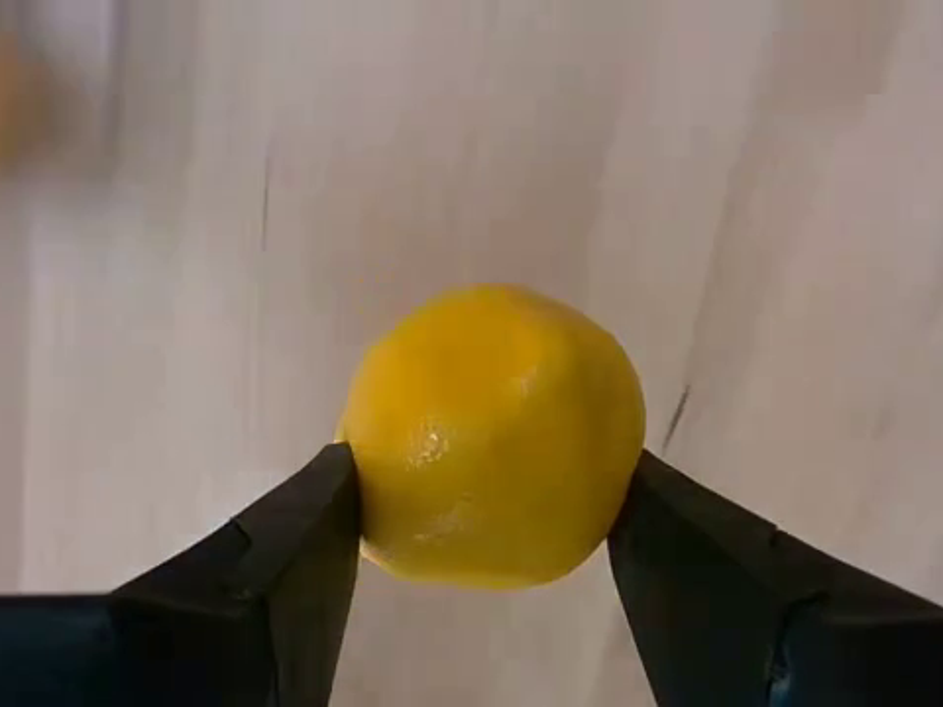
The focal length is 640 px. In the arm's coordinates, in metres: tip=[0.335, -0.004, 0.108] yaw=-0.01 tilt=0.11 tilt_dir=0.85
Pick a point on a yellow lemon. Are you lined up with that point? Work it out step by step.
Yellow lemon: at (490, 436)
Where the gripper would land: (491, 470)
Gap right in the picture ≈ -0.004 m
Gap up in the picture ≈ 0.014 m
Picture right, in the arm's axes = (cos(yaw), sin(yaw)) = (cos(-0.01), sin(-0.01)) = (1.000, -0.010)
Picture up, in the arm's axes = (-sin(yaw), cos(yaw)) = (0.010, 1.000)
Move = gap right * picture right + gap up * picture up = -0.004 * (1.000, -0.010) + 0.014 * (0.010, 1.000) = (-0.004, 0.014) m
Target = tip + move = (0.335, -0.004) + (-0.004, 0.014) = (0.331, 0.010) m
Length of the move = sqrt((-0.004)^2 + 0.014^2) = 0.015 m
Lined up (within 0.02 m)? 0.015 < 0.02, so yes
